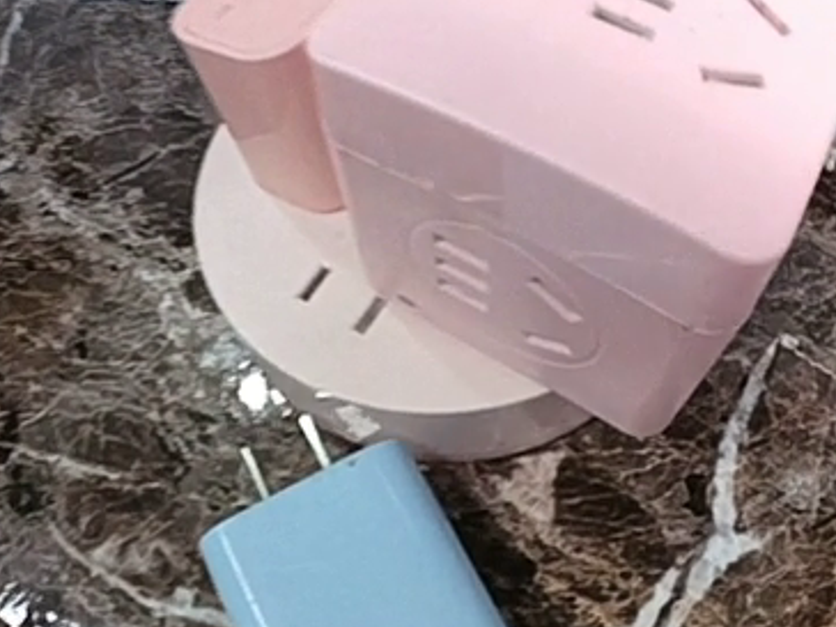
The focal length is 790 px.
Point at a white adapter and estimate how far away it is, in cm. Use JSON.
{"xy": [347, 354], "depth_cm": 13.7}
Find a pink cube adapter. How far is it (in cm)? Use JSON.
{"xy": [586, 79], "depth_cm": 7.8}
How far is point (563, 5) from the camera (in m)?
0.082
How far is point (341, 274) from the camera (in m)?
0.143
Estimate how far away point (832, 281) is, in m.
0.158
